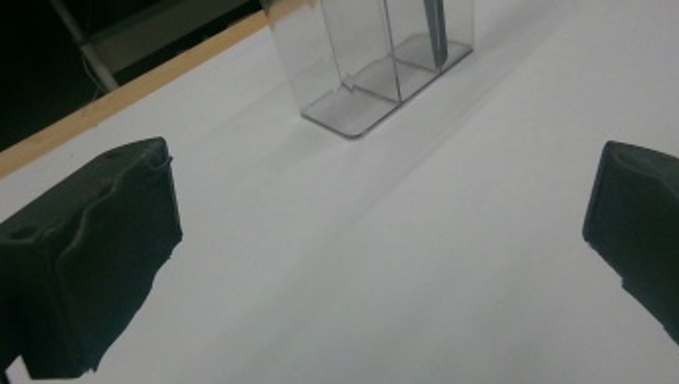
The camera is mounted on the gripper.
### Seen from the camera, which is farther off, the organiser @ (367, 34) or the spot at (119, 72)?
the spot at (119, 72)

### Estimate how far from the lens the spot at (567, 82) is. (Unit: cm)
25.6 cm

### Need to know the nearer one: the spot at (596, 48) or the spot at (161, 18).
the spot at (596, 48)

### Under 16 cm from the camera, the spot at (487, 68)? Reply YES or NO.
NO

### From where this photo was taken, how far away is the spot at (339, 379) in cm?
16.0 cm

### 50 cm — is the spot at (452, 30) closer than that to the camera? Reply YES or NO.
YES

